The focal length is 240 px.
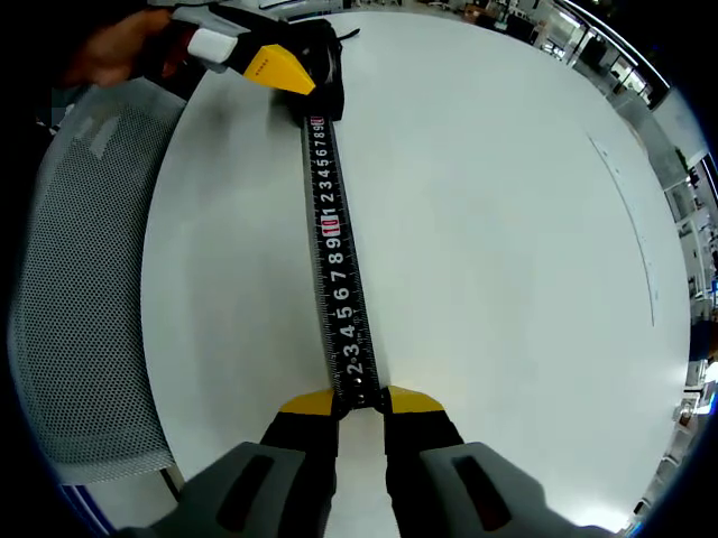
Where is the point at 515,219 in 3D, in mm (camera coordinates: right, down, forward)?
(116, -45, 149)

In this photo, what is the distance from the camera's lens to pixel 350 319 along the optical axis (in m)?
0.119

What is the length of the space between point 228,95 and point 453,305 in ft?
1.052

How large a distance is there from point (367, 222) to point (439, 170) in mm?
70

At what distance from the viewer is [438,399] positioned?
0.125 m

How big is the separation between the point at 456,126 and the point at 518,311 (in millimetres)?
162

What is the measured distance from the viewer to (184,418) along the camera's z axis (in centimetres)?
11.8

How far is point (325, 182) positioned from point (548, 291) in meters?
0.175

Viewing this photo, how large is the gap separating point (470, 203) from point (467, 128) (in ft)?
0.280

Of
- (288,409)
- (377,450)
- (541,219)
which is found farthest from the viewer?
(541,219)

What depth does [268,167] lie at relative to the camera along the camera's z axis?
0.157 m

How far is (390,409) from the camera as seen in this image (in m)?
0.083

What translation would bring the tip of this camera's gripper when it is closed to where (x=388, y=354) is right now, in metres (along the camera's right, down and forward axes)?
(0.011, -0.018, 0.005)

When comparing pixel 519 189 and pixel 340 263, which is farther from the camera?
pixel 519 189

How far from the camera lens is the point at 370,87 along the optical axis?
0.178 meters

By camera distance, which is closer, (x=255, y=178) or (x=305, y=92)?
(x=305, y=92)

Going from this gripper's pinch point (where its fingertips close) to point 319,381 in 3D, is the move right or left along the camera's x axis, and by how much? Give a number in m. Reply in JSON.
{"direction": "left", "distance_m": 0.029}

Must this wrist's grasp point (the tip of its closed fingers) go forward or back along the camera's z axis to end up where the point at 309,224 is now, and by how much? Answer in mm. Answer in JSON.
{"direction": "forward", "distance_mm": 21}

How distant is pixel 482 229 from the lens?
146 millimetres

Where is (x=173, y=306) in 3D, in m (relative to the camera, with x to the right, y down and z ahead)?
(-0.141, 0.021, 0.136)

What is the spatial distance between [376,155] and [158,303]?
205 mm

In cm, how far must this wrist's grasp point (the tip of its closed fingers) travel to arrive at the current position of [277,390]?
5.5

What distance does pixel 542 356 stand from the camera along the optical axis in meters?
0.128

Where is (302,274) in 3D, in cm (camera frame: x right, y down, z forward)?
(-3.6, -0.2, 14.0)

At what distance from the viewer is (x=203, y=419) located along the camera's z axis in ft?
0.391

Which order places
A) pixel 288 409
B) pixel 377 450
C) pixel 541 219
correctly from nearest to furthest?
pixel 288 409 → pixel 377 450 → pixel 541 219

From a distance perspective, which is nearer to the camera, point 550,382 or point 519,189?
point 550,382
